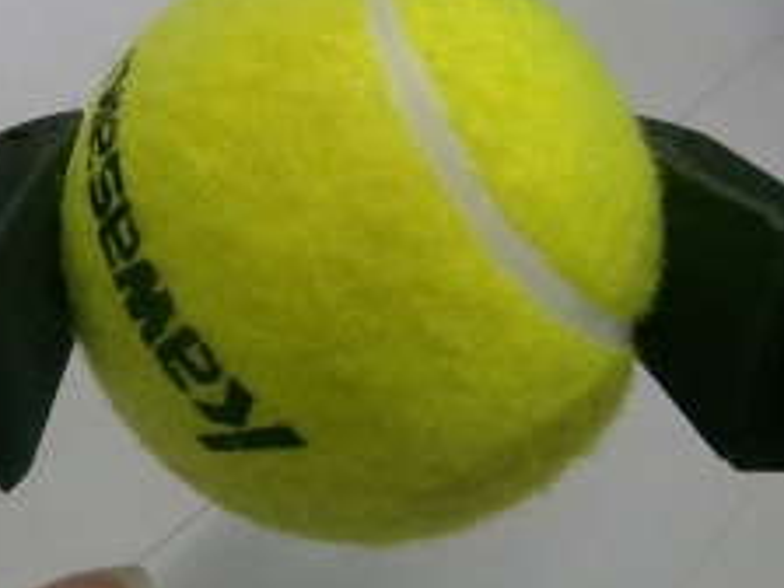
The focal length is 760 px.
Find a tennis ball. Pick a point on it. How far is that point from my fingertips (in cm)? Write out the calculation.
Where the fingertips would meet: pixel (327, 198), depth ≈ 10.8 cm
Tennis ball: pixel (362, 197), depth ≈ 6.9 cm
Forward = object depth - fingertip depth = 6.9 - 10.8 = -3.9 cm
Right of the fingertips ≈ 0.1 cm
Down from the fingertips ≈ 0.2 cm
Straight-line distance = √(forward² + right² + down²) = √((-3.9)² + 0.1² + 0.2²) = 3.9 cm
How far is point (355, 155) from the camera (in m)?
0.070
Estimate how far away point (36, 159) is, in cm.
9.4
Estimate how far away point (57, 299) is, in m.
0.095
